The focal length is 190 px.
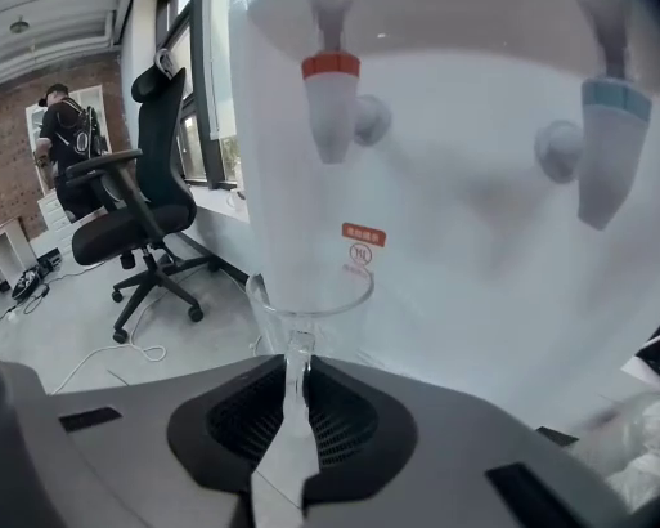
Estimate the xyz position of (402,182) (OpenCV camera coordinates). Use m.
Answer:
(0.044, -0.048, 0.109)

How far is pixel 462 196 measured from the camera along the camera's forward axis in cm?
9.4

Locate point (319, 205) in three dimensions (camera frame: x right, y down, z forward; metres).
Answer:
(-0.007, -0.045, 0.145)

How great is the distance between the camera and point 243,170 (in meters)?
0.140

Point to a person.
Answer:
[64,146]

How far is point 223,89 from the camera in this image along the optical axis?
0.842 metres

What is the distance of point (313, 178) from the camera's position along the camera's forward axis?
0.440ft

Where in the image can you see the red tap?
(333, 101)

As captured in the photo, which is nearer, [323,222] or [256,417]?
[256,417]

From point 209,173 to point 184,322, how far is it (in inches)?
41.87

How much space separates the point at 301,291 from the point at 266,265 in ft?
0.147

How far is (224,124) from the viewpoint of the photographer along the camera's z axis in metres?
0.984

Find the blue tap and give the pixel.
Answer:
[607, 153]

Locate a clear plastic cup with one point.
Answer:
[310, 300]

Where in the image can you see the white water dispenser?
[470, 255]

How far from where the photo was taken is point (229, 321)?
742mm

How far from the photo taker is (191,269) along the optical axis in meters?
1.006

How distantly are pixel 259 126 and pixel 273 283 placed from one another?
0.485 feet

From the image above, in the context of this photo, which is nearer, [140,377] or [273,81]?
[273,81]

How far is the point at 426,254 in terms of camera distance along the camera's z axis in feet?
0.399

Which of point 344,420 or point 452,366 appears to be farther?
point 452,366

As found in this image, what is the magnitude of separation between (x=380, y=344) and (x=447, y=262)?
0.342 feet
